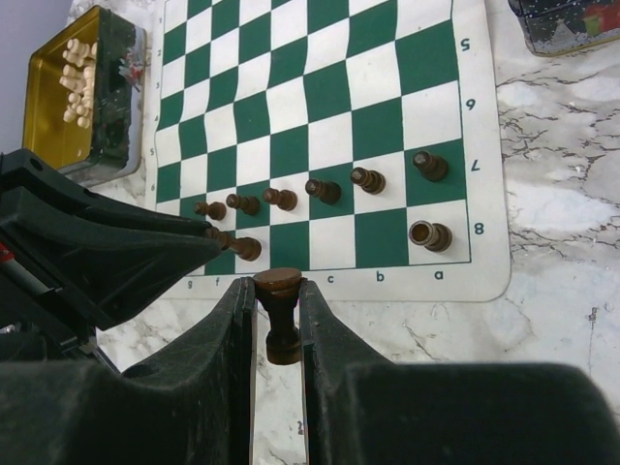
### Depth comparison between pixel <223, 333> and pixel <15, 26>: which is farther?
pixel <15, 26>

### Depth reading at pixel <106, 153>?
41 cm

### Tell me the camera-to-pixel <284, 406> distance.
31 cm

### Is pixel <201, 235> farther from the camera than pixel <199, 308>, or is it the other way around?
pixel <199, 308>

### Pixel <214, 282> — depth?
36 cm

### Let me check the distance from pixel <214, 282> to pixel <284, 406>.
12 cm

